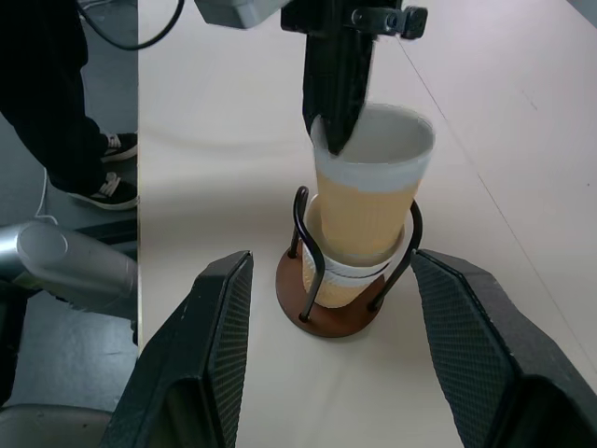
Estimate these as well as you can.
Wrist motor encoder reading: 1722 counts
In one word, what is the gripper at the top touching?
Cup
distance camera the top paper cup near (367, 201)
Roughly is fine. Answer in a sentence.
I'd say 195mm.
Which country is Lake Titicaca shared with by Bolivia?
Bolivia shares Lake Titicaca with Peru.
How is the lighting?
The lighting is fairly dim and soft, with the pale table brighter than the dark floor.
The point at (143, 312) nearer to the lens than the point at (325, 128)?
No
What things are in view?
Two stacked cups, a holder with a round brown base and black wires, a pale table, robot grippers and part of a person's legs and shoes are in view.
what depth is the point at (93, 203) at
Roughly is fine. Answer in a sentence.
I'd say 1157mm.
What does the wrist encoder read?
The wrist motor encoder reads 1722 counts.
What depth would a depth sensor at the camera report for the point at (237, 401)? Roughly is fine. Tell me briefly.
Close to 77mm.
